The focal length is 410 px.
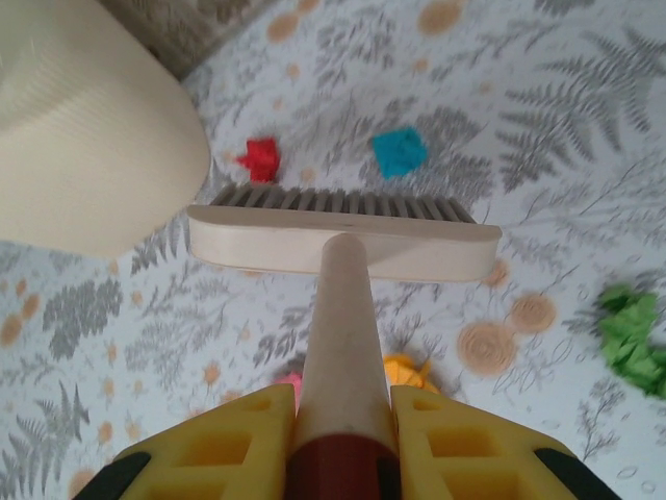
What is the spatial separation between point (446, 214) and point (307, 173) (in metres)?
0.20

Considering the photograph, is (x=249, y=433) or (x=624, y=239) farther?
(x=624, y=239)

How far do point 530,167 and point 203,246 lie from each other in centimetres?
25.3

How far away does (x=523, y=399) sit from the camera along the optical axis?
0.27m

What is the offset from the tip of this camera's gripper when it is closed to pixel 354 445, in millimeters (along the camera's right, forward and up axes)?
(2, -20, 0)

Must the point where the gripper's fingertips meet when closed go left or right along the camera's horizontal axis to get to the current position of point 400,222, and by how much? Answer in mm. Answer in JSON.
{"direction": "right", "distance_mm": 30}

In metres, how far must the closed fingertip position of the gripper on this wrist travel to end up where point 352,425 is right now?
0.02

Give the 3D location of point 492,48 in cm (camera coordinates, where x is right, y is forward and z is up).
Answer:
(13.7, 35.2, 17.6)

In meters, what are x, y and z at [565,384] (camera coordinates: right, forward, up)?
(0.152, 0.266, -0.089)

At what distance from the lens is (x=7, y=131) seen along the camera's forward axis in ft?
0.91

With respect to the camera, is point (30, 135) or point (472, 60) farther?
point (472, 60)

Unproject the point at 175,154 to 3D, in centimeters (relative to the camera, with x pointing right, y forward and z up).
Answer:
(-15.8, 39.7, 9.3)

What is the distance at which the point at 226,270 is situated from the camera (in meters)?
0.40

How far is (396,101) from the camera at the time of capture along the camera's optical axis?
376 mm

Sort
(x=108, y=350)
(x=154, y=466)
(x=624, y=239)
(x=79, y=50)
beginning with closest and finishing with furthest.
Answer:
(x=154, y=466) < (x=624, y=239) < (x=79, y=50) < (x=108, y=350)

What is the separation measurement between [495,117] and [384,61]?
0.13m

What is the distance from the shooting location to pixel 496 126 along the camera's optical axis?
0.33 meters

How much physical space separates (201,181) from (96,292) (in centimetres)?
18.1

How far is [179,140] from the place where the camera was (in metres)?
0.40

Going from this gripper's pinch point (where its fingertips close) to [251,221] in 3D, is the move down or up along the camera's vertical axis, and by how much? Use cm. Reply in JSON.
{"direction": "up", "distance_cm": 4.9}

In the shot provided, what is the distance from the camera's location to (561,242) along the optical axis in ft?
0.95

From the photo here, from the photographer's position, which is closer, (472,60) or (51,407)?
(472,60)

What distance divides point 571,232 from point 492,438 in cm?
26.3

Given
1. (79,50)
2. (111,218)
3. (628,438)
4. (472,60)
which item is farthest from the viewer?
(111,218)

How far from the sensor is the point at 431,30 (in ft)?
1.25

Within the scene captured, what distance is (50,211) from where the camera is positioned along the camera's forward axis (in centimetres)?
35.3

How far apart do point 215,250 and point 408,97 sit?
0.26 meters
